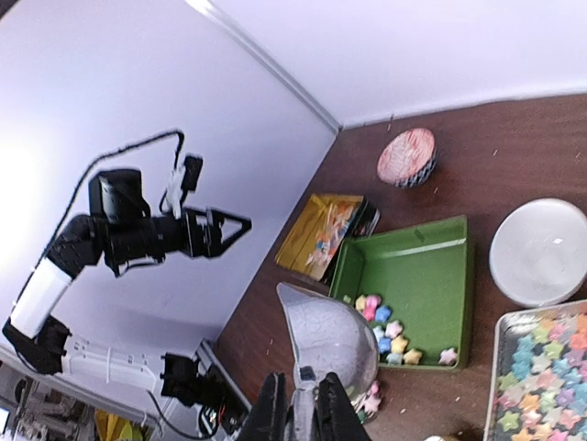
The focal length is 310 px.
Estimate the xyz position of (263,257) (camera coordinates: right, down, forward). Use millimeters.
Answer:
(-94, 107, 844)

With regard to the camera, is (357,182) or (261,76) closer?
(357,182)

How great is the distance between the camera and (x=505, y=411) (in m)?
0.229

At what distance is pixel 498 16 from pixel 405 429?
0.616 m

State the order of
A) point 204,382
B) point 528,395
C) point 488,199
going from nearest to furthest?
1. point 528,395
2. point 488,199
3. point 204,382

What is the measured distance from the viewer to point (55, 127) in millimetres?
532

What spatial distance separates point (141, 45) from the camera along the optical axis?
2.020 feet

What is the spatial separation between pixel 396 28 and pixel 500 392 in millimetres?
608

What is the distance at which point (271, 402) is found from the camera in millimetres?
70

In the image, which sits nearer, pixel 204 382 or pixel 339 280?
pixel 339 280

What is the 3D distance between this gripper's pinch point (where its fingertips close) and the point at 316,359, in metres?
0.012

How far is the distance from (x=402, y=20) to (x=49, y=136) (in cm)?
77.7

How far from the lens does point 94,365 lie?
422 mm

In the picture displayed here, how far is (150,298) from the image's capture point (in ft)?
2.245

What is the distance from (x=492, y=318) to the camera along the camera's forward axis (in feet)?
1.013

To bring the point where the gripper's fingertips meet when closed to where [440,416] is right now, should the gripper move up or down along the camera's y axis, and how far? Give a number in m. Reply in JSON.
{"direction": "down", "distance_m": 0.175}

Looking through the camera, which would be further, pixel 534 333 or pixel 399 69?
pixel 399 69

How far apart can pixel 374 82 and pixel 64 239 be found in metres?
0.694

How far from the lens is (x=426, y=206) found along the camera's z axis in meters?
0.489

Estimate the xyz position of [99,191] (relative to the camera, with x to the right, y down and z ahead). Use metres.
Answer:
(-0.245, -0.033, 0.330)

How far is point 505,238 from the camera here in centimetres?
29.7

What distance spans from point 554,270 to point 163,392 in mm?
638

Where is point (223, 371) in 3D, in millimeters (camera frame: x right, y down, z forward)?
(-167, 341, 623)

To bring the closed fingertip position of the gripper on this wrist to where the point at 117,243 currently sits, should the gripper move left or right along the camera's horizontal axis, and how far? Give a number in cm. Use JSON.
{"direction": "left", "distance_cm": 23.5}

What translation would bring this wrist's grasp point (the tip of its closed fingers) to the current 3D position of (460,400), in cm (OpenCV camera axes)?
(18.4, 15.2, 18.8)

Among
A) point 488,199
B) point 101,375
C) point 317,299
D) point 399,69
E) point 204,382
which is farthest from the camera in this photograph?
point 399,69

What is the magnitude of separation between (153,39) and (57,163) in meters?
0.377
